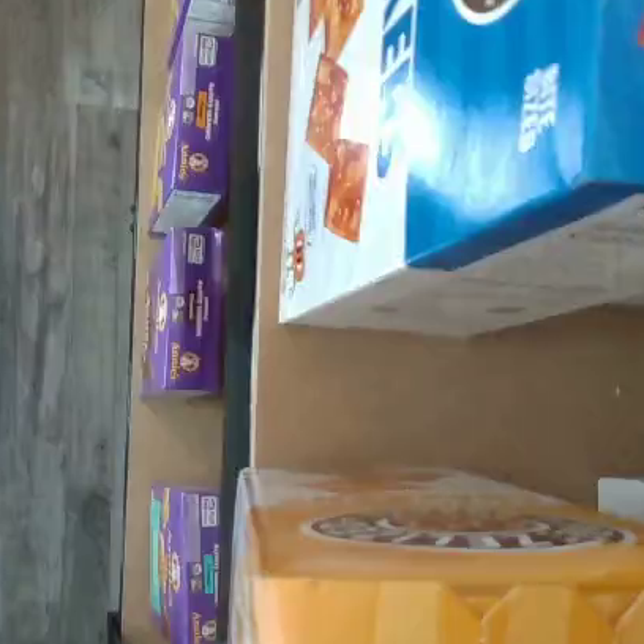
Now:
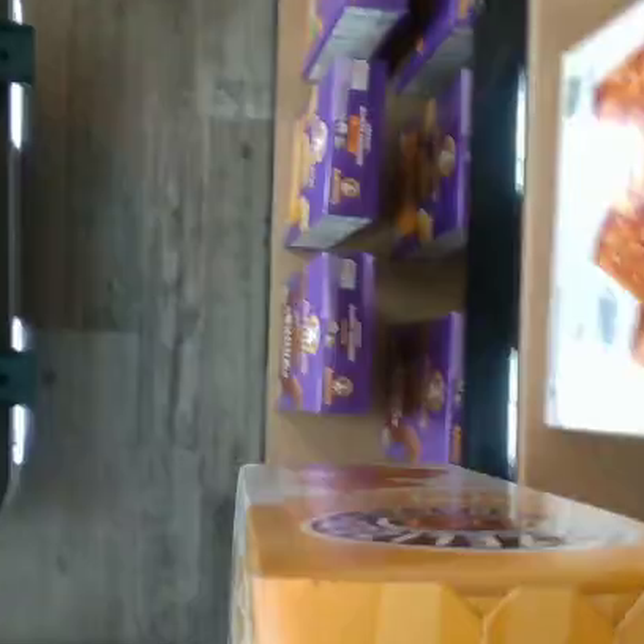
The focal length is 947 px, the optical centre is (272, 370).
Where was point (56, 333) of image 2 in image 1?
out of view
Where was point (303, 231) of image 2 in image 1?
[160, 212]
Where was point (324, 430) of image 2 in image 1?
[185, 417]
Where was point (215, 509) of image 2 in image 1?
[80, 503]
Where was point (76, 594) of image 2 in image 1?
out of view
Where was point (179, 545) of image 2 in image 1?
[40, 542]
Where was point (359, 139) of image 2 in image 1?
[207, 114]
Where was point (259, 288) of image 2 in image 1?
[128, 278]
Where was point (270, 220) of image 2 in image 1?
[136, 207]
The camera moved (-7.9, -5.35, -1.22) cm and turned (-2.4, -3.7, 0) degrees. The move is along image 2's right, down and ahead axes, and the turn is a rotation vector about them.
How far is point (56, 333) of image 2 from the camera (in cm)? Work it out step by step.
Same point in image 1: out of view, so can't triangulate
Depth by eye: about 105.1 cm
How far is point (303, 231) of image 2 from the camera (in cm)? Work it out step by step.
Same point in image 1: (160, 212)
Lens distortion: small
With the camera's turn undone = (160, 212) rotated by (2.4, 3.7, 0) degrees = (221, 172)
Disparity in x = 221 - 303 = -82 px
Pixels from centre = 221 - 272 = -51 px
Depth = (focal length * move right - pixels from centre * move ahead) / disparity = (947 * (-7.9) - (-51) * (-1.22)) / (-82) = (-7481.3 - 62.22) / (-82) = -7543.52 / (-82) = 92.0 cm
